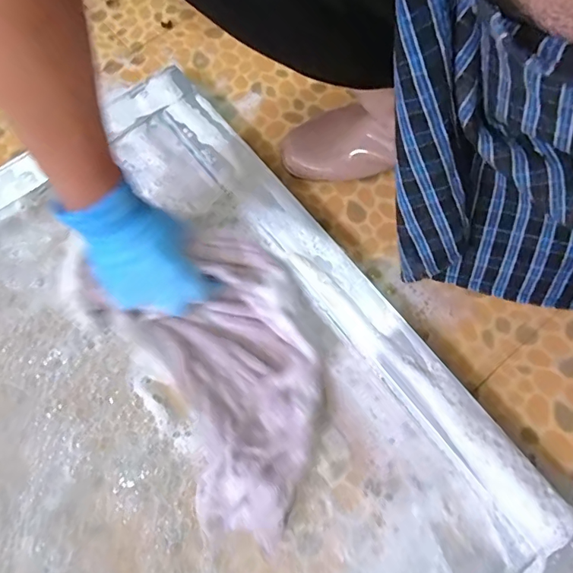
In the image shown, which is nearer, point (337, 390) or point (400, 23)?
point (400, 23)

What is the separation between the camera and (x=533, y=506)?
0.400 meters

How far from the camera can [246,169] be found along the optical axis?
53.5cm

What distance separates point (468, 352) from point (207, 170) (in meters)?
0.349

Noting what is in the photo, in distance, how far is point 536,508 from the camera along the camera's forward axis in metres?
0.400

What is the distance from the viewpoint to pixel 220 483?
41.9 cm

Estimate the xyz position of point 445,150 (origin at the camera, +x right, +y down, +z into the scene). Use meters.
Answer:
(0.100, -0.085, 0.292)

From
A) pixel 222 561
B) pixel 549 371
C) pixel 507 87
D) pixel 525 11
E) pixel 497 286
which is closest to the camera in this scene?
pixel 525 11

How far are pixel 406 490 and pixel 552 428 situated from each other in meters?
0.157

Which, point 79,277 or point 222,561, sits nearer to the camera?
point 222,561

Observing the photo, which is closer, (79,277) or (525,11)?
(525,11)

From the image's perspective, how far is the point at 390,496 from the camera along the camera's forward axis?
43.2cm

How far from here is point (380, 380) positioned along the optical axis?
452 mm

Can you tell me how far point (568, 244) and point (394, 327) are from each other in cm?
17.6

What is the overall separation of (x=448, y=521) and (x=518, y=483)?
0.070m

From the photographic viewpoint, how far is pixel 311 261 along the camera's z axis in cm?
48.4

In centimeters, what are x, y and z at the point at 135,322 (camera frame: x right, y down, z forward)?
(-15.3, 3.7, 47.0)

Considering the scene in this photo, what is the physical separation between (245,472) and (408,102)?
0.328 m

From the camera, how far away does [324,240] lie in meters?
0.496

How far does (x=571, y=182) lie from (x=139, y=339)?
0.392 meters

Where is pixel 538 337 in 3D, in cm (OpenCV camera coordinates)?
(26.2, 5.3, 48.4)

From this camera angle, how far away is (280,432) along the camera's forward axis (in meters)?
0.433

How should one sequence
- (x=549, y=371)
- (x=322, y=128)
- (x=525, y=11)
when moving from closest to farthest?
(x=525, y=11), (x=549, y=371), (x=322, y=128)
